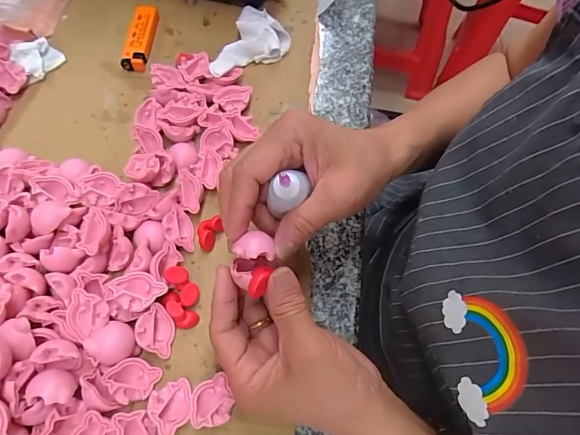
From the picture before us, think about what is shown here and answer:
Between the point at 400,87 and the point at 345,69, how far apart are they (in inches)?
44.33

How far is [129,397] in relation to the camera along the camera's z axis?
0.862 ft

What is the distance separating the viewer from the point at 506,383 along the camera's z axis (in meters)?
0.19

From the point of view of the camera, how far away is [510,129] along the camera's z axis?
0.782 feet

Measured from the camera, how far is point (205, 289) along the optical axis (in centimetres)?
31.5

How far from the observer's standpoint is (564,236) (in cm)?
18.9

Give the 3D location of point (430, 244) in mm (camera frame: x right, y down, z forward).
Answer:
(90, 17, 257)

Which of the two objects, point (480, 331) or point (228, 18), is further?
point (228, 18)

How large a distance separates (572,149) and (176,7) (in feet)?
1.41

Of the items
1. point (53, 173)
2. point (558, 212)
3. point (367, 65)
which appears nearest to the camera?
point (558, 212)

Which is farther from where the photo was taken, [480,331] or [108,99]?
[108,99]

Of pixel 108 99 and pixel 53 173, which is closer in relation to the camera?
pixel 53 173

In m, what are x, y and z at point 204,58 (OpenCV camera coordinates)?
(-0.085, -0.157, 0.411)

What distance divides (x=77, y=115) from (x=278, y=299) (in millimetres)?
282

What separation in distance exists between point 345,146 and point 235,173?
0.230 ft

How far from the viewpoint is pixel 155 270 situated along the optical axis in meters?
0.29

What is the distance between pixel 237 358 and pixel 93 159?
0.24 meters

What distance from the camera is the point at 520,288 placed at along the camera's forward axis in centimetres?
20.3

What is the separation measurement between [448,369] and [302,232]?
112 millimetres

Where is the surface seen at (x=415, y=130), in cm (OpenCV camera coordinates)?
(9.1, -6.3, 29.9)

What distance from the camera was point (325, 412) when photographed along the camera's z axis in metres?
0.22

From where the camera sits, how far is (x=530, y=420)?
0.592ft

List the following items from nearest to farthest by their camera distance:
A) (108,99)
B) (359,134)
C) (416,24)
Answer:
(359,134)
(108,99)
(416,24)
